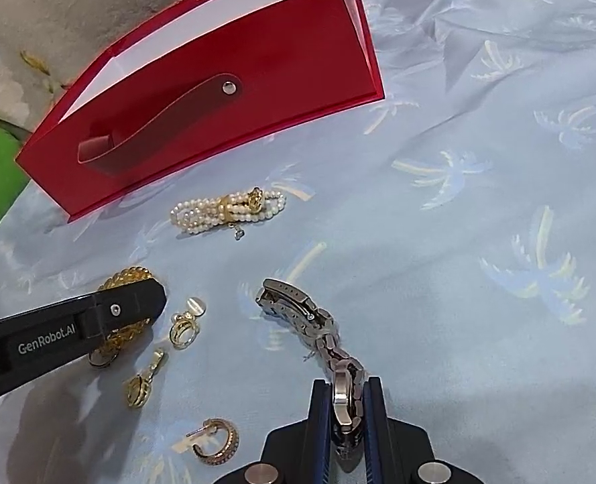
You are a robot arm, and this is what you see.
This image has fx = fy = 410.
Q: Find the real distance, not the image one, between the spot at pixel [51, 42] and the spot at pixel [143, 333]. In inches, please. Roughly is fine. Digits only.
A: 23
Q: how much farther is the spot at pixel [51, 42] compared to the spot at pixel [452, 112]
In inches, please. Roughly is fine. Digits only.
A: 12
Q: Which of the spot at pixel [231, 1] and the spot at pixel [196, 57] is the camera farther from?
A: spot at pixel [231, 1]
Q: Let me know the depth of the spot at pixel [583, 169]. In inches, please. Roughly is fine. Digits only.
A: 6
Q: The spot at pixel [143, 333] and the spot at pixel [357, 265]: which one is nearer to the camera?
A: spot at pixel [357, 265]
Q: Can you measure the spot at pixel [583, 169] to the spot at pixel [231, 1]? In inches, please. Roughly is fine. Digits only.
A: 17
